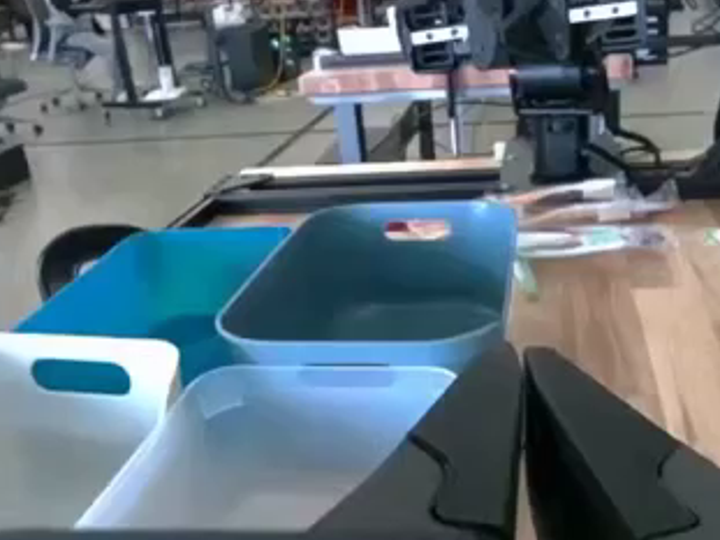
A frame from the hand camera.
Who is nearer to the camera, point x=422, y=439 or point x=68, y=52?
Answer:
point x=422, y=439
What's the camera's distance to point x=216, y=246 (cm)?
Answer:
64.5 cm
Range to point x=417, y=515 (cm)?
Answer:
6.1 cm
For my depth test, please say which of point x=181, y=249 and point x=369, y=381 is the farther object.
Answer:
point x=181, y=249
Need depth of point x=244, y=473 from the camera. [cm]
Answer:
43.5 cm
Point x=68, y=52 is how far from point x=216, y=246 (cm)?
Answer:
473.2 cm
